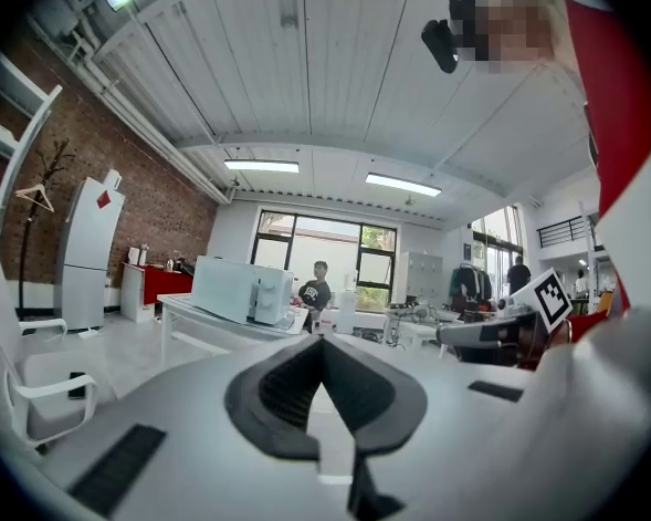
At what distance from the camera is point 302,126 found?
1.764m

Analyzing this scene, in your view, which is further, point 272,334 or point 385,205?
point 385,205

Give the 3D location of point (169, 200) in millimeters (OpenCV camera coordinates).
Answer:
(-2733, -1036, 2158)

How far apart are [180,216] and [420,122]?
4.079m

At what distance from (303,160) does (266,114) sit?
969 millimetres

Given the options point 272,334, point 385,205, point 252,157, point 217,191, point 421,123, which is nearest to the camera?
point 272,334

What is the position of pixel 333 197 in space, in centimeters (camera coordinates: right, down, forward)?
(17.9, -141.4, 358.5)

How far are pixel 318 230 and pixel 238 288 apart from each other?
3.452 m

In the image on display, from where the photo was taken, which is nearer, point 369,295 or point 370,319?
point 370,319

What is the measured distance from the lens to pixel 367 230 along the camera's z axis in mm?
4016

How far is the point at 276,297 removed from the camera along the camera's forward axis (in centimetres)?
67.9

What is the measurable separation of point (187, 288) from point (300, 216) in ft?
9.351

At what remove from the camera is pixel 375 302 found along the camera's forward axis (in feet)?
12.763

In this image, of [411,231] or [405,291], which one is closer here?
[405,291]

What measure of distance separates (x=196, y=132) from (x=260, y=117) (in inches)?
45.78

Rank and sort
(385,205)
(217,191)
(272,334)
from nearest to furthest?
1. (272,334)
2. (217,191)
3. (385,205)

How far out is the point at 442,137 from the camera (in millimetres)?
1539

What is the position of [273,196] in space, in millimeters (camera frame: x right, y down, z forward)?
(-1216, -1508, 3648)

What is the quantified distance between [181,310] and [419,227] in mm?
4563

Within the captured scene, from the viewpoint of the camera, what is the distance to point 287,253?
12.645 feet

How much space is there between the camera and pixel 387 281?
12.986 feet

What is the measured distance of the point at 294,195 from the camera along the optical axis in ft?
12.086

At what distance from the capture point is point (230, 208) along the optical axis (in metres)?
3.664
